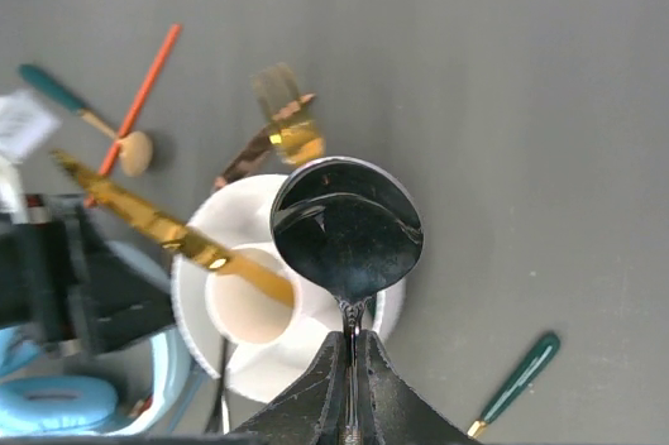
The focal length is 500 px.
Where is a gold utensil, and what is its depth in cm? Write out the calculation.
Position in the image: (213, 250)
Edge pixels: (162, 245), (177, 219)
Size in pixels = sqrt((177 - 162)**2 + (245 - 219)**2) = 30 px
Actual size ~ 1.7 cm
Distance from the camera = focal length * actual size / size in pixels = 500 * 1.7 / 30 = 28.3 cm
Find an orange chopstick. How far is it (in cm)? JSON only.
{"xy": [173, 32], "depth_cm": 42.8}
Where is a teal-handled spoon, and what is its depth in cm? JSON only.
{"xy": [548, 345], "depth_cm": 36.2}
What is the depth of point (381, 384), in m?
0.10
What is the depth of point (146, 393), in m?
0.47
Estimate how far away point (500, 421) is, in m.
0.38
